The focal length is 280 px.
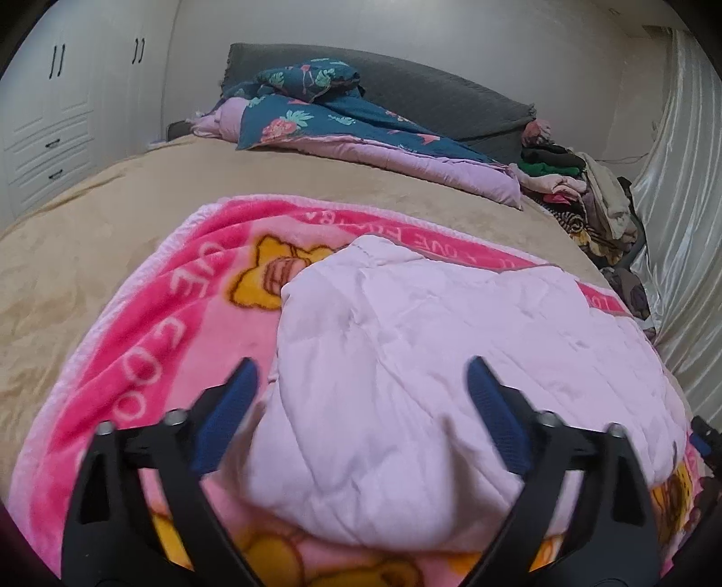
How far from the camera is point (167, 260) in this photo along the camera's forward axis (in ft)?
1.026

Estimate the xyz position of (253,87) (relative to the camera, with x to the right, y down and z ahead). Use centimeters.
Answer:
(-55.3, -102.6, 107.8)

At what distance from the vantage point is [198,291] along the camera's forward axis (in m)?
0.288

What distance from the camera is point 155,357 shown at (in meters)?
0.209

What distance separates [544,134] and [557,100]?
1.740 ft

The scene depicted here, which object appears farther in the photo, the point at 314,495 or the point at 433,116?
the point at 433,116

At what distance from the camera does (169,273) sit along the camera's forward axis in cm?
28.7

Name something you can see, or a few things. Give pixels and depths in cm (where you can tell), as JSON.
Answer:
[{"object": "pink bear-print blanket", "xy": [149, 342], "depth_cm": 21.3}, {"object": "pale pink quilted jacket", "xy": [429, 361]}]

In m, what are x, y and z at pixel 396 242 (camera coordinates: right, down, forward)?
(0.063, -0.079, 0.484)

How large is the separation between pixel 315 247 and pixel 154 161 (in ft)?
2.778

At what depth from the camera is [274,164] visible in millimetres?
832

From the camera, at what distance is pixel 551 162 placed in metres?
1.267

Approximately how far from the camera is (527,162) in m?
1.450

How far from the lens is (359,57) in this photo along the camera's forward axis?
136.7 centimetres

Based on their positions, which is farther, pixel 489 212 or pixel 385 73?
pixel 385 73

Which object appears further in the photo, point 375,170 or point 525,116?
point 525,116

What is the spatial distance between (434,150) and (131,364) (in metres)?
1.196

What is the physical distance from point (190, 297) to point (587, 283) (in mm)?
906
